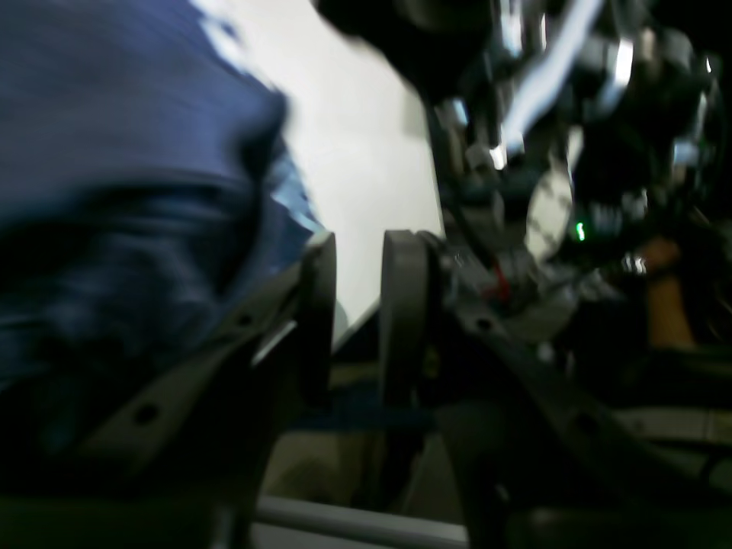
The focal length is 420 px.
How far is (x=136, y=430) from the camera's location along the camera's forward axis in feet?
0.186

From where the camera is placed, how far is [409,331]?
9.3cm

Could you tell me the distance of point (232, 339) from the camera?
0.077 m

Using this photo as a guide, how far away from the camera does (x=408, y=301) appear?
3.62 inches

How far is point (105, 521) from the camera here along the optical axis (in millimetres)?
40

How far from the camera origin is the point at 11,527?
4.0 centimetres
